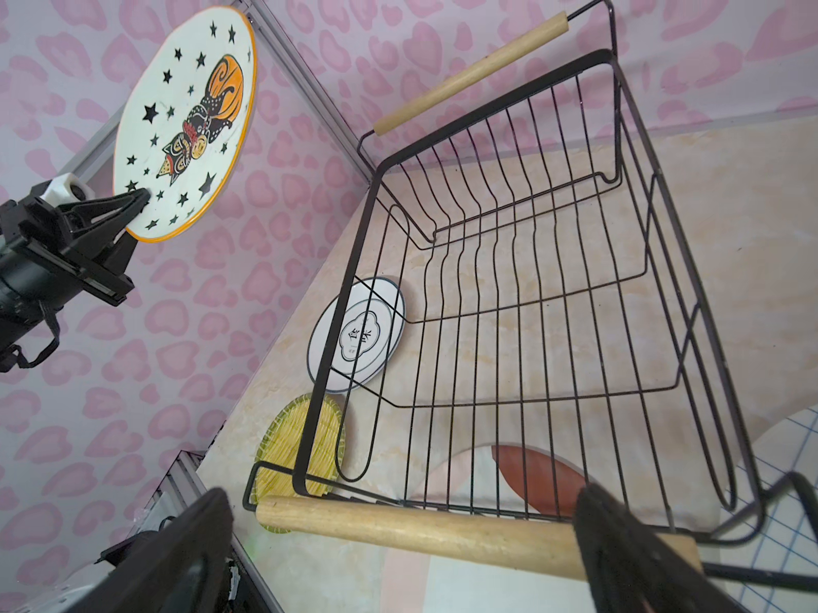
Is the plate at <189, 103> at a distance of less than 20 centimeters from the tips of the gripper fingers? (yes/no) no
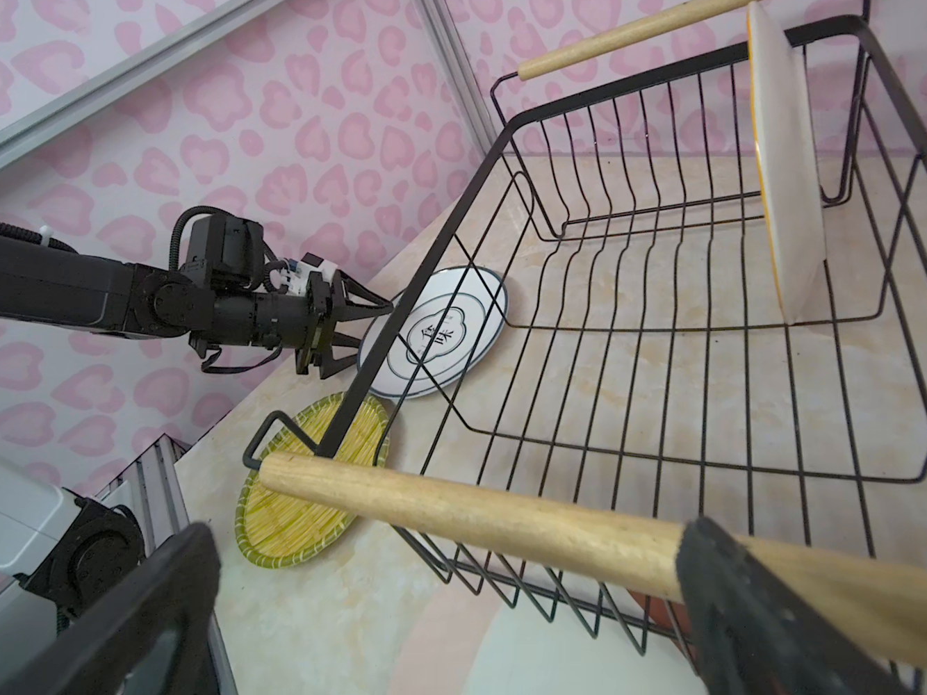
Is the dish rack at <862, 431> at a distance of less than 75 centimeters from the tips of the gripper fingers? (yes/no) yes
